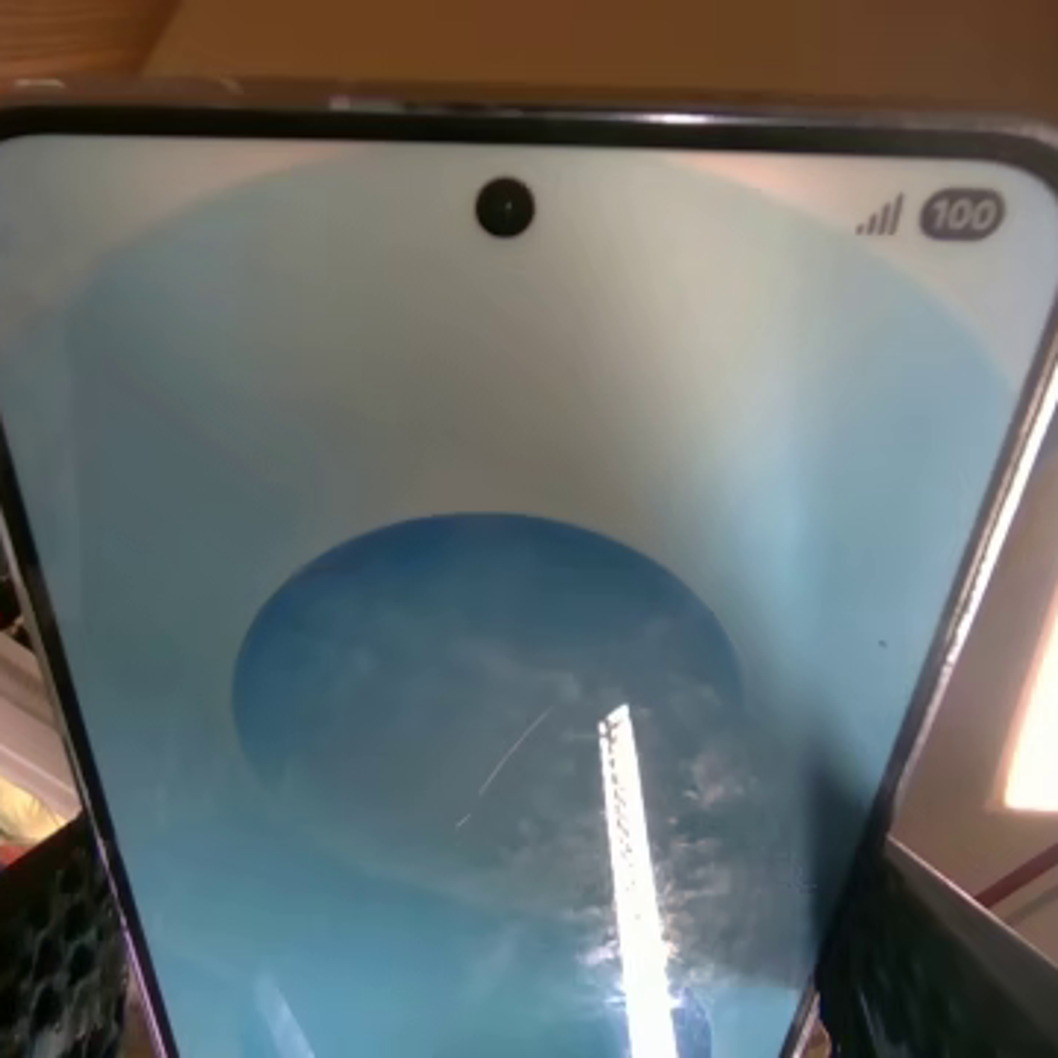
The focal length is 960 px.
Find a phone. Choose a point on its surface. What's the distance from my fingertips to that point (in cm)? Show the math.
Where the fingertips would meet: pixel (471, 869), depth ≈ 9.5 cm
Phone: pixel (509, 412), depth ≈ 6.2 cm
Ahead = object depth - fingertip depth = 6.2 - 9.5 = -3.3 cm
Right of the fingertips ≈ 0.3 cm
Down from the fingertips ≈ -4.1 cm
Total distance = √(ahead² + right² + down²) = √((-3.3)² + 0.3² + (-4.1)²) = 5.3 cm
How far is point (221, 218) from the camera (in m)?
0.057
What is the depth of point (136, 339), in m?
0.060
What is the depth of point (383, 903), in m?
0.086
